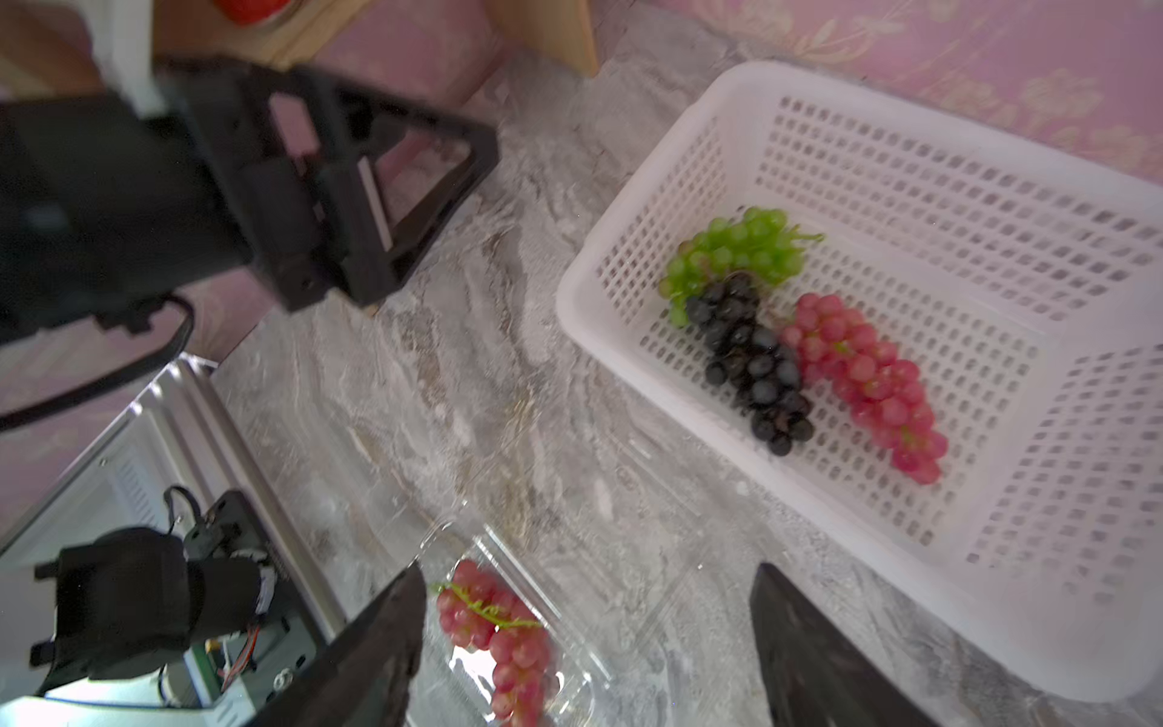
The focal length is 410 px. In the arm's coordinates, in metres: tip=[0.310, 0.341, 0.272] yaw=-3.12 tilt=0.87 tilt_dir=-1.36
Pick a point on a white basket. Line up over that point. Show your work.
White basket: pixel (991, 248)
Where the gripper would land: (651, 552)
Error right in the picture ≈ 0.263 m
Error up in the picture ≈ 0.197 m
Picture right, in the arm's axes = (cos(yaw), sin(yaw)) = (cos(-3.12), sin(-3.12)) = (-1.000, -0.022)
Picture up, in the arm's axes = (-sin(yaw), cos(yaw)) = (0.022, -1.000)
Move = error right × picture right + error up × picture up = 0.263 × (-1.000, -0.022) + 0.197 × (0.022, -1.000) = (-0.259, -0.203) m
Goal = tip + move = (0.310, 0.341) + (-0.259, -0.203) = (0.051, 0.138) m
Length of the move = √((-0.259)² + (-0.203)²) = 0.329 m
Lined up before moving (within 0.02 m)? 0.329 ≥ 0.02, so no
